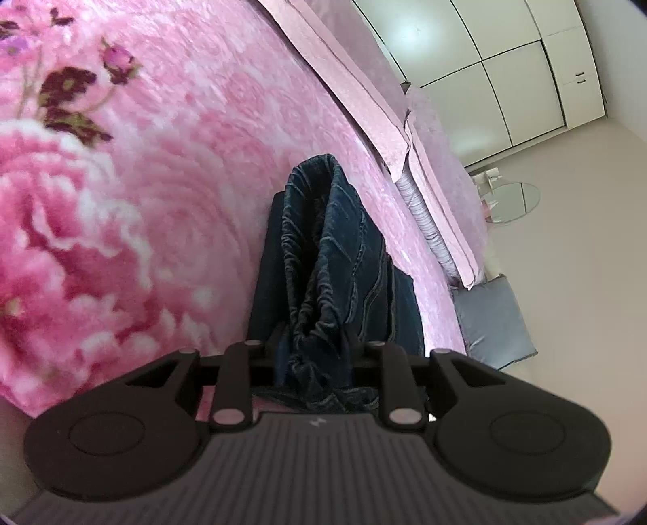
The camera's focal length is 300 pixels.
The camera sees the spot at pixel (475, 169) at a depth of 2.18 meters.
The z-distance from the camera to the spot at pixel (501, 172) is 2.00 meters.
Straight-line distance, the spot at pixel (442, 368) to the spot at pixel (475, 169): 2.59 meters.
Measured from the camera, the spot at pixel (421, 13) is 1.46 meters away.
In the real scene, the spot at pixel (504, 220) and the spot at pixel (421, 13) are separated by 1.55 meters, point to point.
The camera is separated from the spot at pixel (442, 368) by 0.08 meters.
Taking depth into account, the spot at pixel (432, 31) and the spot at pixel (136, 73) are 2.21 meters apart.
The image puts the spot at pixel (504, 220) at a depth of 1.76 meters.
